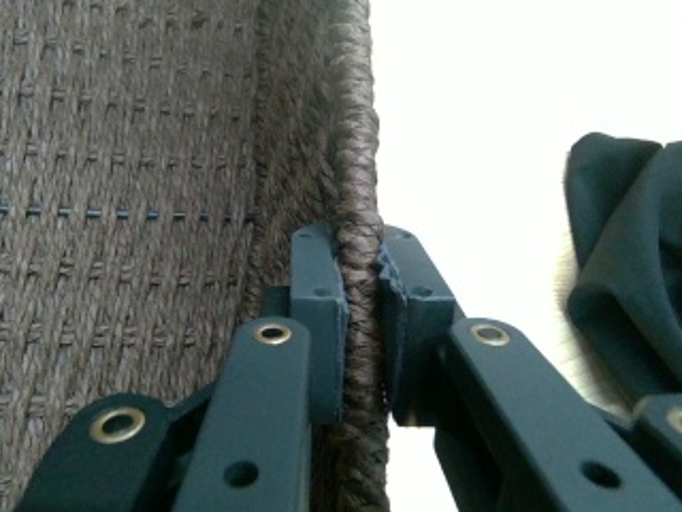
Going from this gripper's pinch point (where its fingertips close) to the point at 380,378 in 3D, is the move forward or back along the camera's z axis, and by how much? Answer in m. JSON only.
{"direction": "back", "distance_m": 0.023}

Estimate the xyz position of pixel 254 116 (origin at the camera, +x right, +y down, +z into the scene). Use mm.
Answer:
(-42, -68, 222)

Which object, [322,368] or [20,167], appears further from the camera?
[20,167]

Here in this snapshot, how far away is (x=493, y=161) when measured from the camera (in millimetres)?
274

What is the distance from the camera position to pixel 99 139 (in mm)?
197

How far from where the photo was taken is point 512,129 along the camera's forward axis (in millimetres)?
286

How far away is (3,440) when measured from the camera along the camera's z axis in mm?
155

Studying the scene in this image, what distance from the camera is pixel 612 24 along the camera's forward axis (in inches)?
13.74

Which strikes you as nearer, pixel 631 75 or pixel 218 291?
pixel 218 291

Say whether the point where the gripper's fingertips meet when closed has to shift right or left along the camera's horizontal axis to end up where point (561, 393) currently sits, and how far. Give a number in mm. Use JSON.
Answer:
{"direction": "right", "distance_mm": 28}

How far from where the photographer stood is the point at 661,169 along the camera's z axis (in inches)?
11.09

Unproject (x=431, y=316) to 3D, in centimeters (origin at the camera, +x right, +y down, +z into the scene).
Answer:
(1.5, 1.0, 8.1)

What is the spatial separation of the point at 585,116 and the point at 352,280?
0.934 ft

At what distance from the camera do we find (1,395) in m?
0.159

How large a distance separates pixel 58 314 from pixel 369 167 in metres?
0.143

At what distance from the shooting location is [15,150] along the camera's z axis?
185 millimetres

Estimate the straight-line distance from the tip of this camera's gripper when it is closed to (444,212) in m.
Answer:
0.151

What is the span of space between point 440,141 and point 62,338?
210 millimetres

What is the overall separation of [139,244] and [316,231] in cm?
11.3

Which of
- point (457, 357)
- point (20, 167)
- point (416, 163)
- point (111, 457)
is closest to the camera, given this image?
point (111, 457)

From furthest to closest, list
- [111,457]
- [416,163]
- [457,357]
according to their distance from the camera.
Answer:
1. [416,163]
2. [457,357]
3. [111,457]

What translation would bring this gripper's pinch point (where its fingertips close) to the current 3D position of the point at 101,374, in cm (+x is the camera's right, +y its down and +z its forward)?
(-9.3, 4.4, 5.9)

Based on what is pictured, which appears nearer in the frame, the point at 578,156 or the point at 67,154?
the point at 67,154

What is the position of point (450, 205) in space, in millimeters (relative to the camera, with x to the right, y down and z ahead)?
(58, -27, 254)

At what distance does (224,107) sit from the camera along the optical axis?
0.720ft

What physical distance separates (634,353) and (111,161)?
0.281 m

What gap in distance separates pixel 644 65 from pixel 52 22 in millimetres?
382
